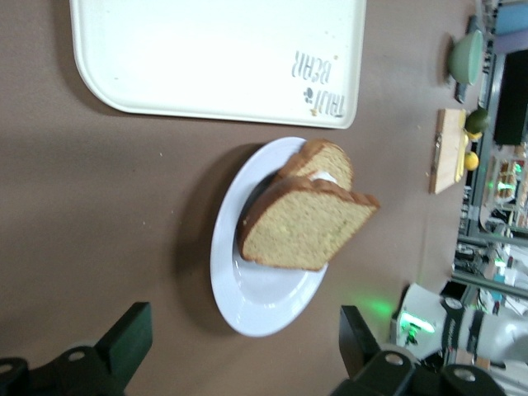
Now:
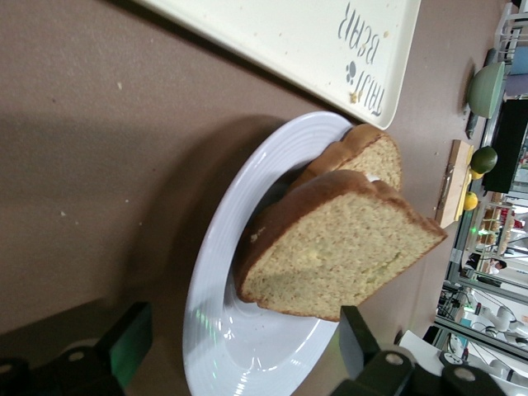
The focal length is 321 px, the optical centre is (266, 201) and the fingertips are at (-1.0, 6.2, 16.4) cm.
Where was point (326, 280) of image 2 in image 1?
[297, 244]
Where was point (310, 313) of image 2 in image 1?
[294, 266]
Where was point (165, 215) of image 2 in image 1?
[194, 214]
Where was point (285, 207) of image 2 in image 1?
[259, 202]
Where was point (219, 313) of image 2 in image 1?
[231, 271]
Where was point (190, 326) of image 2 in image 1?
[215, 280]
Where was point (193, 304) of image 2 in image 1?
[214, 266]
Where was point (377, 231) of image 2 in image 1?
[321, 209]
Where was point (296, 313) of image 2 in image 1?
[283, 266]
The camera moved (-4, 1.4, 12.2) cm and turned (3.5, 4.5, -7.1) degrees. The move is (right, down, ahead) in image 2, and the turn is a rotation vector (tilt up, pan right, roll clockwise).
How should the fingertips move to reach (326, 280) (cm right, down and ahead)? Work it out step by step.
Same point in image 1: (297, 244)
Lens distortion: small
With the camera's turn undone = (297, 244) rotated by (-3.5, -4.5, 7.1) degrees = (265, 266)
Parallax in x = 265 - 326 = -61 px
Pixels from centre = 265 - 266 = -1 px
Depth = (focal length · move right - pixels from centre · move ahead) / parallax = (321 · (-4) - (-1) · 12.2) / (-61) = (-1284 - (-12.2)) / (-61) = -1271.8 / (-61) = 20.8 cm
Right of the camera = (x - centre x) · depth / focal length = (326 - 266) · 20.8 / 321 = 3.9 cm
Down from the camera = (y - centre y) · depth / focal length = (280 - 201) · 20.8 / 321 = 5.1 cm
Offset = (right, down, depth) - fingertips = (3.9, 5.1, 20.8) - (-1.0, 6.2, 16.4) = (4.9, -1.1, 4.4) cm
Between the fingers? no
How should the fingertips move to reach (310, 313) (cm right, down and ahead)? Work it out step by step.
Same point in image 1: (294, 266)
Lens distortion: small
With the camera's turn undone = (294, 266) rotated by (-3.5, -4.5, 7.1) degrees = (259, 288)
Parallax in x = 259 - 310 = -51 px
Pixels from centre = 259 - 266 = -7 px
Depth = (focal length · move right - pixels from centre · move ahead) / parallax = (321 · (-4) - (-7) · 12.2) / (-51) = (-1284 - (-85.4)) / (-51) = -1198.6 / (-51) = 23.5 cm
Right of the camera = (x - centre x) · depth / focal length = (310 - 266) · 23.5 / 321 = 3.2 cm
Down from the camera = (y - centre y) · depth / focal length = (313 - 201) · 23.5 / 321 = 8.2 cm
Offset = (right, down, depth) - fingertips = (3.2, 8.2, 23.5) - (-1.0, 6.2, 16.4) = (4.2, 2.0, 7.1) cm
Between the fingers? no
